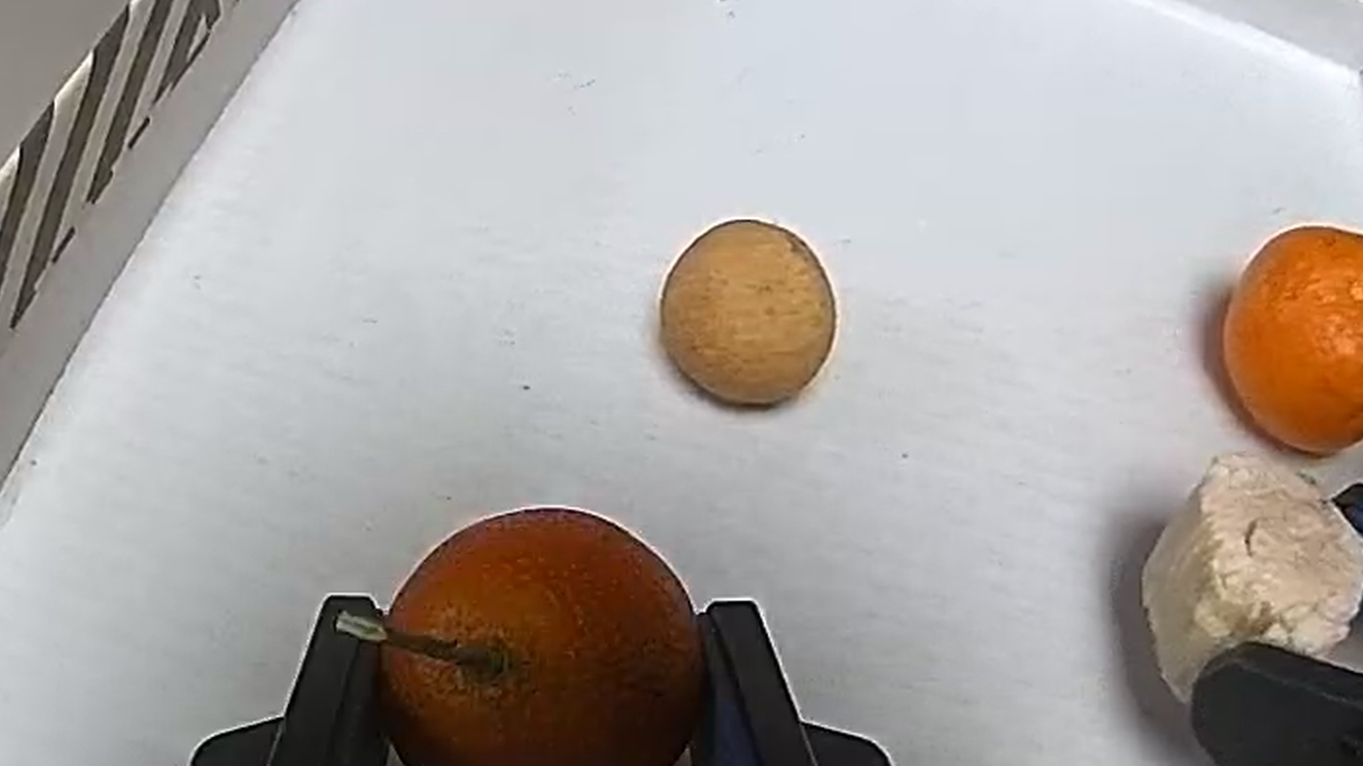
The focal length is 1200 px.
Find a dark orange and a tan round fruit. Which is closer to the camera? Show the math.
Dark orange: at (543, 693), depth: about 10.1 cm
Tan round fruit: at (747, 313), depth: about 15.0 cm
Depths: 10.1 < 15.0
Closer: dark orange
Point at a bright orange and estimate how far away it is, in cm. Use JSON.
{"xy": [1321, 335], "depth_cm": 14.6}
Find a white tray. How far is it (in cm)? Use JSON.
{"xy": [938, 18], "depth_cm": 21.6}
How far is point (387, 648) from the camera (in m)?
0.106
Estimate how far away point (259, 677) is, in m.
0.138
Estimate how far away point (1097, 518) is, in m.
0.157
